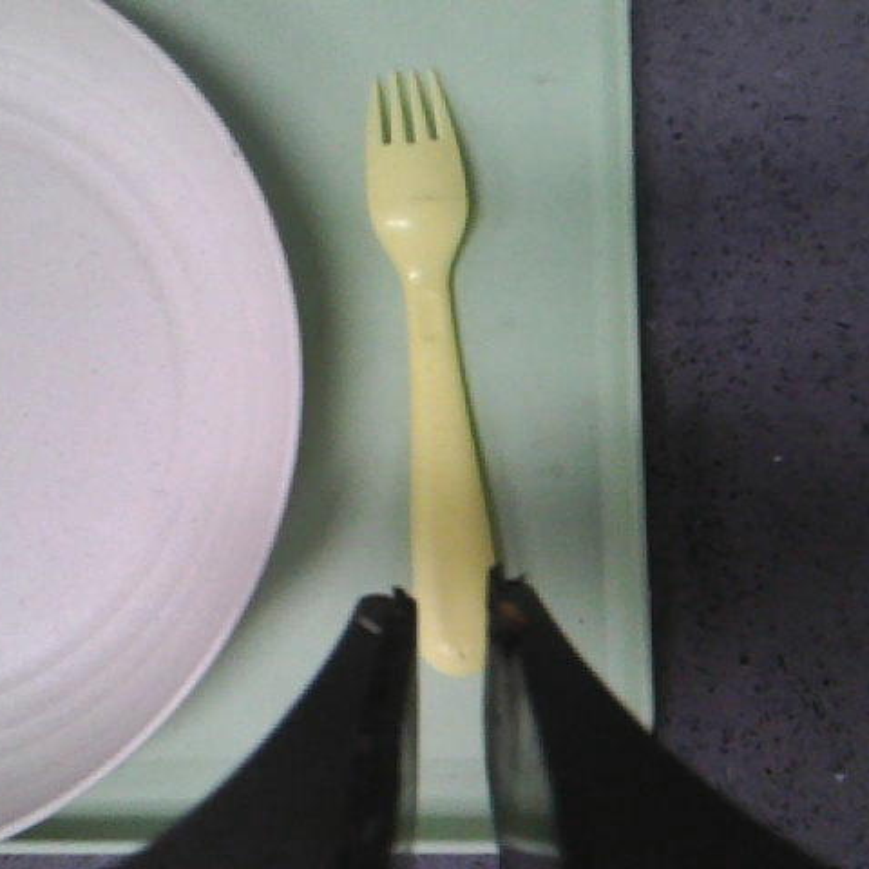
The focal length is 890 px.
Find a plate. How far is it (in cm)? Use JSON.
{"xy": [80, 334], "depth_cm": 24.0}
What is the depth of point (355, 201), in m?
0.242
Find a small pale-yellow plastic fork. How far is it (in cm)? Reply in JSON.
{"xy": [419, 194], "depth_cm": 23.5}
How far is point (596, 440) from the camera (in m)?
0.232
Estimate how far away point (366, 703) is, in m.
0.085
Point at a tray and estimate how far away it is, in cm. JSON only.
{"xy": [534, 71], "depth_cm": 24.1}
